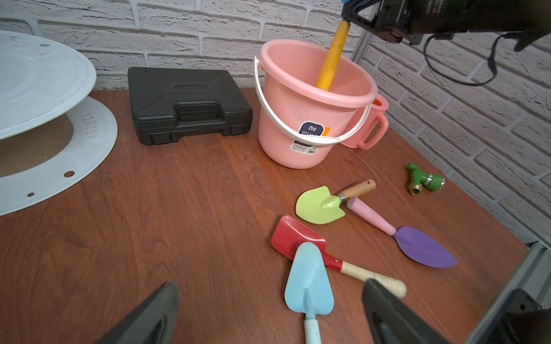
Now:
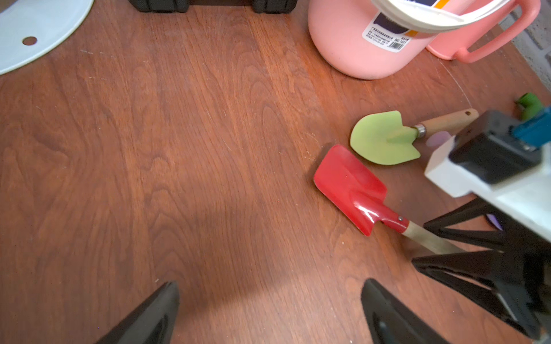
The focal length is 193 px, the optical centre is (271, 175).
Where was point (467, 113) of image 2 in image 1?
[368, 183]
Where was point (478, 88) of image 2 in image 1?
[377, 163]
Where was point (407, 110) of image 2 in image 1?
[333, 184]
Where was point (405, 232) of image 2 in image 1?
[341, 270]
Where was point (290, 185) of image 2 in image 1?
[256, 248]
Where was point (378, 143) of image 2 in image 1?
[316, 209]
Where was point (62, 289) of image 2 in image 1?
out of view
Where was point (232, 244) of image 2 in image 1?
[214, 301]
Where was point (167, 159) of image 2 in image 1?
[164, 242]
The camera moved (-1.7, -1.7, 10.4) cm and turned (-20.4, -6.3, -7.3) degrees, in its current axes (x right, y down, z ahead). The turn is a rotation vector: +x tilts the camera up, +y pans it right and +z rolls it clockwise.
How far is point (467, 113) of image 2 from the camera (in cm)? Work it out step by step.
In image 1: (368, 183)
Lens distortion: small
With the camera's turn undone = (368, 183) rotated by (20.4, 6.3, 7.3) degrees = (404, 126)
Parallax in x = 404 - 467 = -63 px
Pixels from centre = 404 - 271 = 133 px
Depth = (focal length * move right - pixels from centre * move ahead) / parallax = (193 * (-1.7) - 133 * 10.4) / (-63) = (-328.1 - 1383.2) / (-63) = -1711.3 / (-63) = 27.2 cm
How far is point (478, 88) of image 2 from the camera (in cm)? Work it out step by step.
In image 1: (377, 163)
Lens distortion: small
With the camera's turn undone = (377, 163) rotated by (20.4, 6.3, 7.3) degrees = (423, 104)
Parallax in x = 423 - 478 = -55 px
Pixels from centre = 423 - 271 = 152 px
Depth = (focal length * move right - pixels from centre * move ahead) / parallax = (193 * (-1.7) - 152 * 10.4) / (-55) = (-328.1 - 1580.8) / (-55) = -1908.9 / (-55) = 34.7 cm
